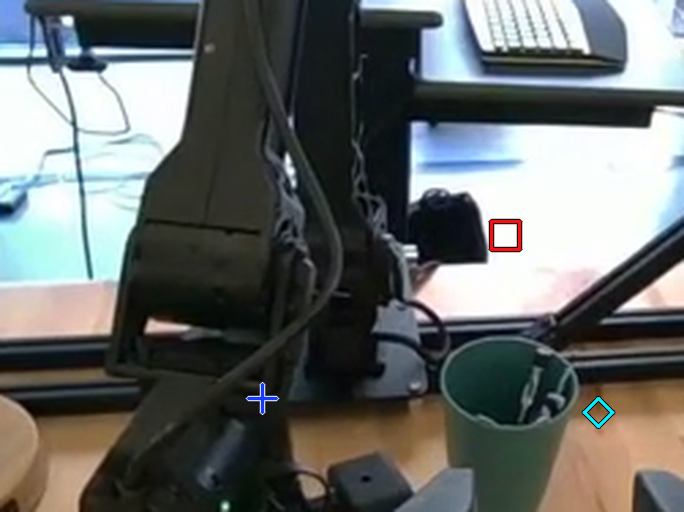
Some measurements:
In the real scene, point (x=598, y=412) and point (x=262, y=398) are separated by 37.6 centimetres, point to point.
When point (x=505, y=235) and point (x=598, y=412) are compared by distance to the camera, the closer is point (x=598, y=412).
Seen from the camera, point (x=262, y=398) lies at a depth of 39.9 centimetres.
